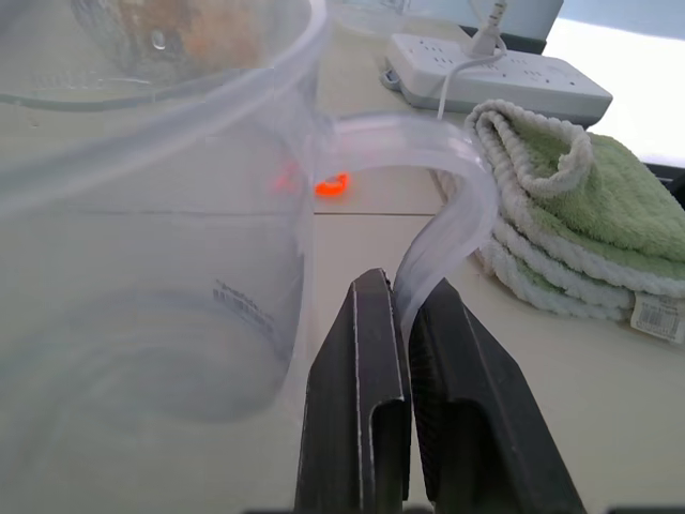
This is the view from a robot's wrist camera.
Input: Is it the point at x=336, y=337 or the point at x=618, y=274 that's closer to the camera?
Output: point at x=336, y=337
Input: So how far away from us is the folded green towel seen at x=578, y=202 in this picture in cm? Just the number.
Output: 19.8
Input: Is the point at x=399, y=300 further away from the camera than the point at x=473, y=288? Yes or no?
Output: no
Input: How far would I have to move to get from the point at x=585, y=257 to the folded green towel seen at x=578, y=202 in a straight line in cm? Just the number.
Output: 2.6
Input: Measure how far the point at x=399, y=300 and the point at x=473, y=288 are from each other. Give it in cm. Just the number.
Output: 13.9
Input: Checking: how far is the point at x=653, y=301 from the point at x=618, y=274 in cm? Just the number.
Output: 2.6
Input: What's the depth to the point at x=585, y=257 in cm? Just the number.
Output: 19.6
